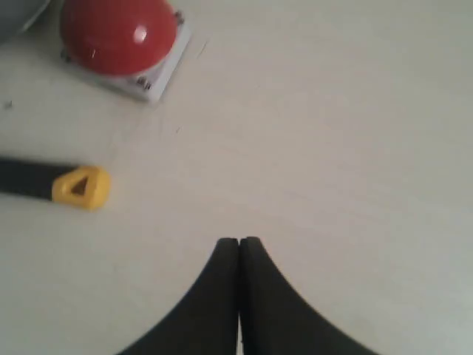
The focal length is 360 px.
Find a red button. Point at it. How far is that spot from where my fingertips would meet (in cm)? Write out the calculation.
Where the fingertips would meet: pixel (239, 265), depth ≈ 12.0 cm
Red button: pixel (114, 37), depth ≈ 26.5 cm
Forward = object depth − fingertip depth = 26.5 − 12.0 = 14.5 cm
Right of the fingertips ≈ -8.9 cm
Down from the fingertips ≈ -12.4 cm
Straight-line distance = √(forward² + right² + down²) = √(14.5² + (-8.9)² + (-12.4)²) = 21.1 cm
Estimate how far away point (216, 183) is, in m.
0.304
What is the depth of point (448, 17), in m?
0.347
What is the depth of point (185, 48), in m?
0.331
